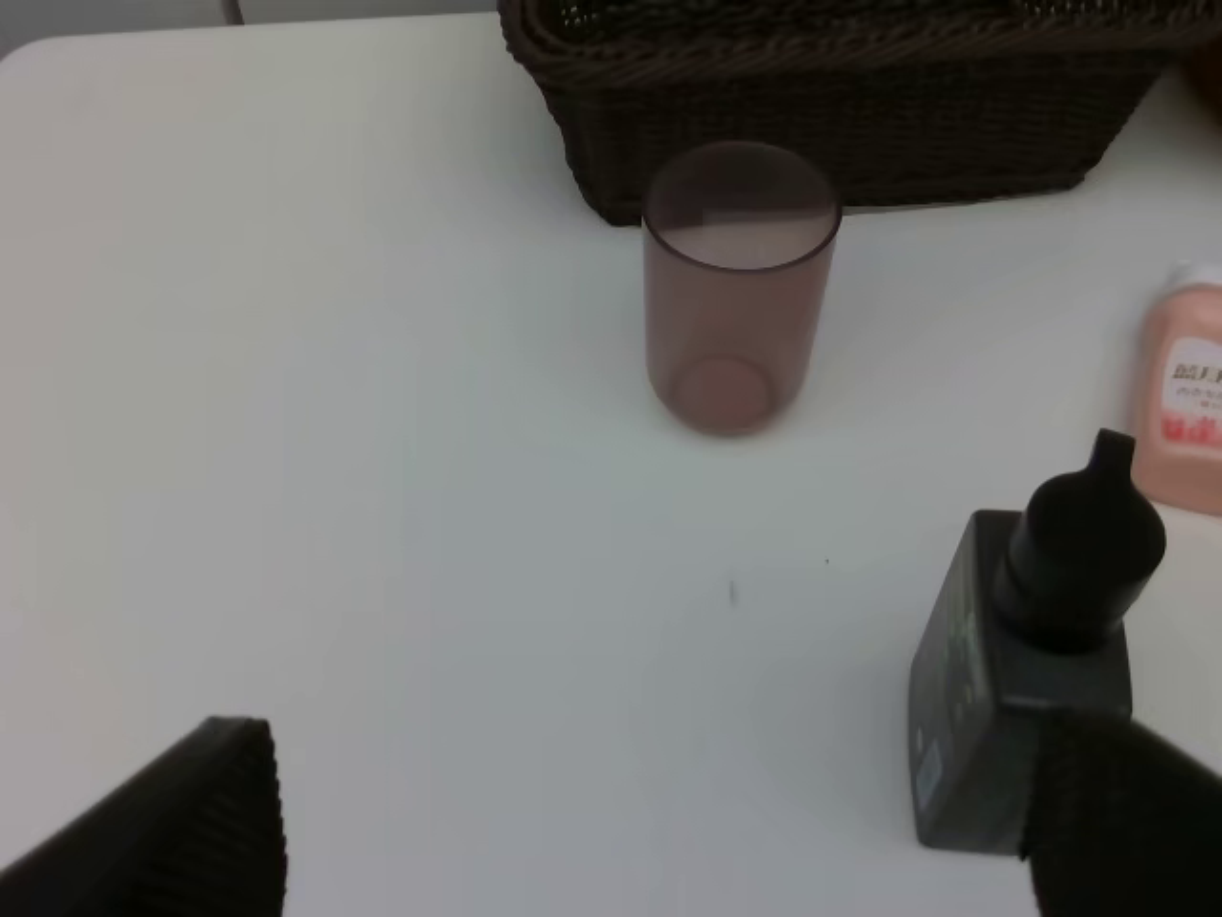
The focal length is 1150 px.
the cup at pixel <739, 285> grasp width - 6.1 cm
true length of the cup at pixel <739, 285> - 10.5 cm
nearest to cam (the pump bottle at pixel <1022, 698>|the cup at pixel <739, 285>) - the pump bottle
